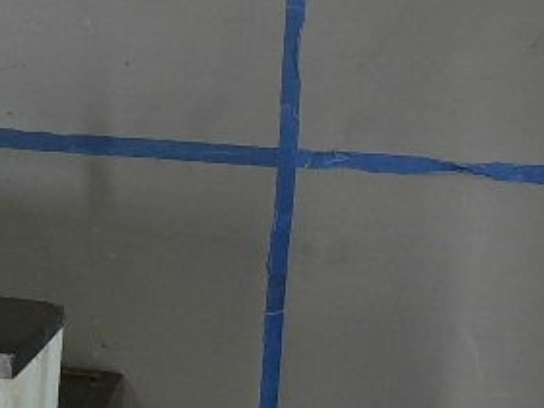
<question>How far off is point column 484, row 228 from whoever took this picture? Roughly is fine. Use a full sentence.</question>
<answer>The range from the camera to point column 484, row 228 is 48 centimeters.</answer>
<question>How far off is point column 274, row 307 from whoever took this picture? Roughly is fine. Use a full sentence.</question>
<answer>The range from the camera to point column 274, row 307 is 49 centimeters.</answer>
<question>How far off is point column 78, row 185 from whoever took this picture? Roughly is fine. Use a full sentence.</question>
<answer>The range from the camera to point column 78, row 185 is 48 centimeters.</answer>
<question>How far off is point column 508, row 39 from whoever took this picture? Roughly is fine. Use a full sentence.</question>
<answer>The range from the camera to point column 508, row 39 is 47 centimeters.</answer>
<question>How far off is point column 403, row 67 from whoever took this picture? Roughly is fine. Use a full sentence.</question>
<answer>The range from the camera to point column 403, row 67 is 48 centimeters.</answer>
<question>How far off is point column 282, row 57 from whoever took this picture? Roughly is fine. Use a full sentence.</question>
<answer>The range from the camera to point column 282, row 57 is 47 centimeters.</answer>
